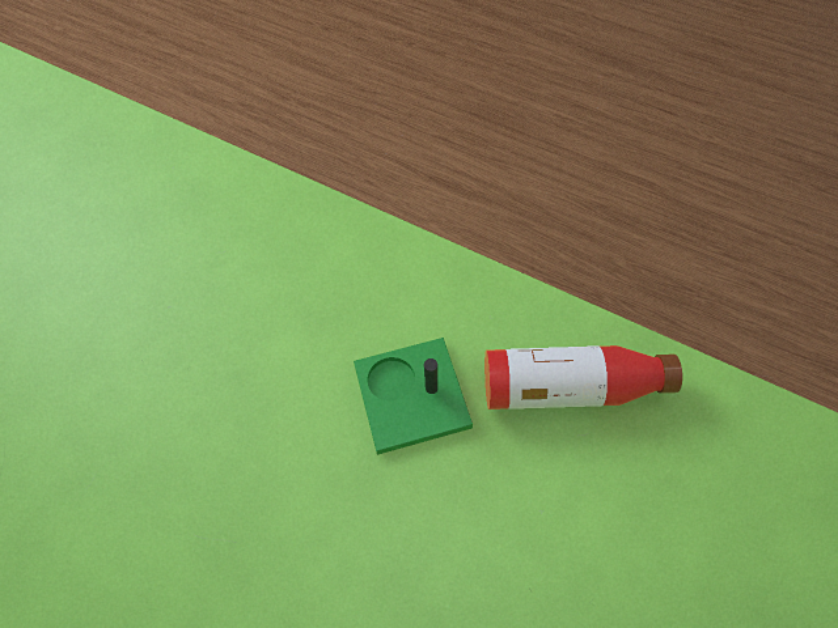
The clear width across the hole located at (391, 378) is 39mm.
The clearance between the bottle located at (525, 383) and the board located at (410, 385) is 15mm.
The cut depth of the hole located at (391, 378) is 7mm.
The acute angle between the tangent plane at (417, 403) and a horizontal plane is 0°.
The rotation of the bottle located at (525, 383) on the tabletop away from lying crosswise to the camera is 1°.
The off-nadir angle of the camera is 30°.
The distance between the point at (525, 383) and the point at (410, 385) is 98mm.
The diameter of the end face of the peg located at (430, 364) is 10mm.
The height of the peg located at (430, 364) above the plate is 43mm.
